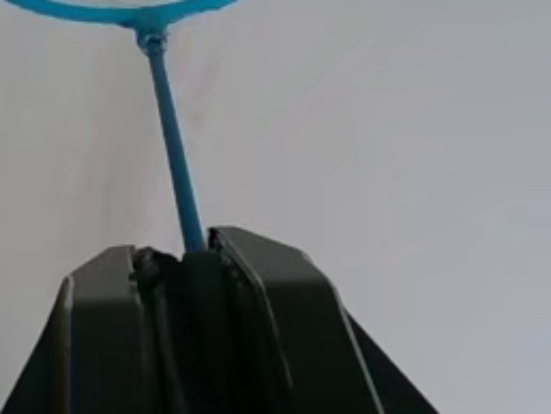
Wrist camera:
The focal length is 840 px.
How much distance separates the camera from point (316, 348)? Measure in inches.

Roughly 2.7 inches

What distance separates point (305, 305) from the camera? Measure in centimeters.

Roughly 7.4 centimeters

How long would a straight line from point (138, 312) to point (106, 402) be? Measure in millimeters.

Roughly 11 millimeters

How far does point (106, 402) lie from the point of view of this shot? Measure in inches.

Roughly 2.5 inches

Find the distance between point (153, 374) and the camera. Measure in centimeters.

Roughly 6.9 centimeters

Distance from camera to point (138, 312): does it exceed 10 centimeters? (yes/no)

No

